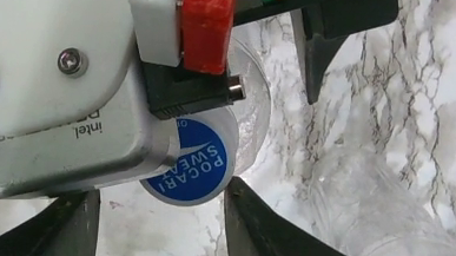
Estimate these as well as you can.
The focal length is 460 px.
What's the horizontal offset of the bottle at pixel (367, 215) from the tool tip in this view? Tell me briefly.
My estimate is 15.5 cm right.
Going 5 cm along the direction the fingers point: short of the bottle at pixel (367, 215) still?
yes
